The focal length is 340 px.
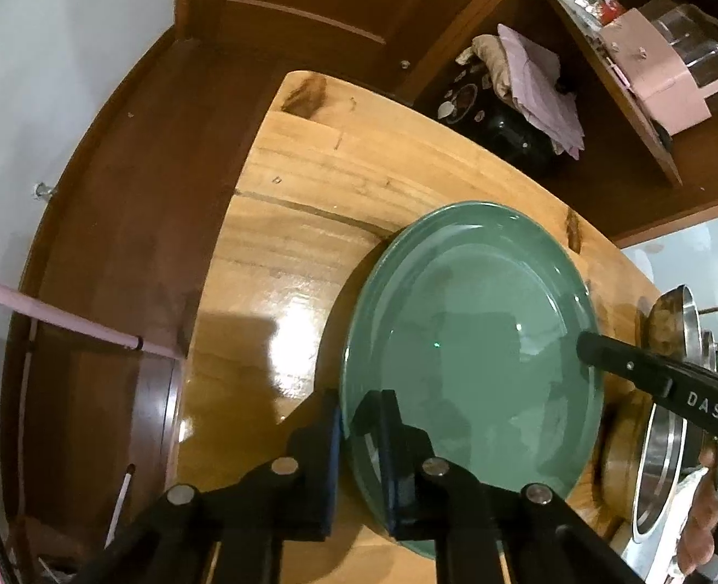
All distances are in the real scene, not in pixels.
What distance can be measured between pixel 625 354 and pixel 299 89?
226mm

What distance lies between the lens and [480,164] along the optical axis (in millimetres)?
190

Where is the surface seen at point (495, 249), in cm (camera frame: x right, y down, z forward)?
(7.0, -2.3, 16.4)

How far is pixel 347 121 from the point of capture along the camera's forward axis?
15.9cm

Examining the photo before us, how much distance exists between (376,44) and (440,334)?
43.97 inches

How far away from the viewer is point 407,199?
0.161 m

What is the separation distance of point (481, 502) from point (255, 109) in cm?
107.7

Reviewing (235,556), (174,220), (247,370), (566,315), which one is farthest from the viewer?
(174,220)

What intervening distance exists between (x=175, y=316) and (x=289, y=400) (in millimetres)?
703

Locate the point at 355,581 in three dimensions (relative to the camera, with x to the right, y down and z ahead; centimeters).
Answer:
(-0.1, 13.0, 11.1)

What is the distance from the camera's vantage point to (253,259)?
0.417 feet

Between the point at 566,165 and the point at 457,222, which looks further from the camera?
the point at 566,165

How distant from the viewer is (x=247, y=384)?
0.380 ft

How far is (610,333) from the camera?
21.8cm

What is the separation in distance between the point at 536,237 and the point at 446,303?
7.0 centimetres

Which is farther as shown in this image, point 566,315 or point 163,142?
point 163,142

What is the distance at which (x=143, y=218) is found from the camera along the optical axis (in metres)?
0.708

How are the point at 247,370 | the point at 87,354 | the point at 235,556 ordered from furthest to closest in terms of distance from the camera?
the point at 87,354, the point at 247,370, the point at 235,556

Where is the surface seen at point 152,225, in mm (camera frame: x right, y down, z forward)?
(-508, -174, 715)

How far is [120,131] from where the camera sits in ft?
2.323

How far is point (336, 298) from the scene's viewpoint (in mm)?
136

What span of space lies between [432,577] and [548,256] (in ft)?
0.612
